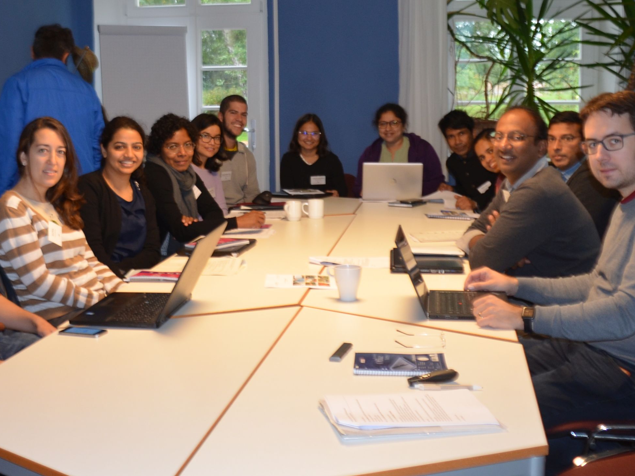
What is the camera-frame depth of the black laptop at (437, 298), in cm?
240.8
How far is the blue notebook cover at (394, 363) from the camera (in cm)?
187.0
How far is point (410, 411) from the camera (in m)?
1.57
